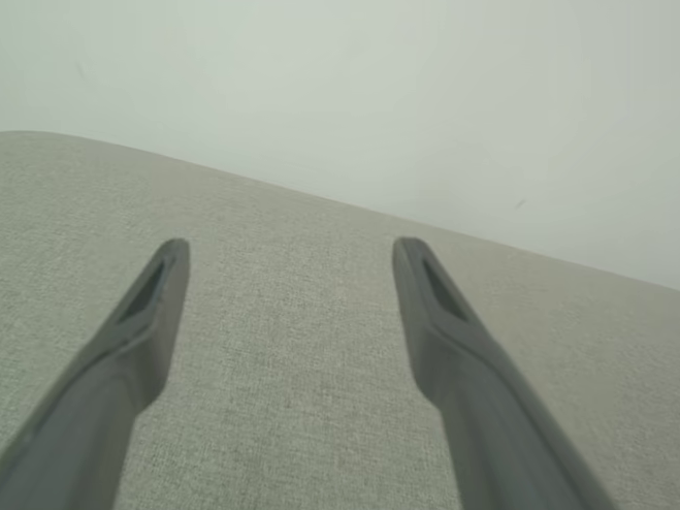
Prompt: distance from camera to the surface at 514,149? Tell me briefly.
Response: About 64.0 centimetres from the camera.

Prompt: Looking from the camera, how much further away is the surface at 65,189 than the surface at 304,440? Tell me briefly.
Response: The surface at 65,189 is farther by 13.0 centimetres.

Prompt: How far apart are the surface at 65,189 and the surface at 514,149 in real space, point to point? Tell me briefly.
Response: About 51.6 centimetres, straight-line.

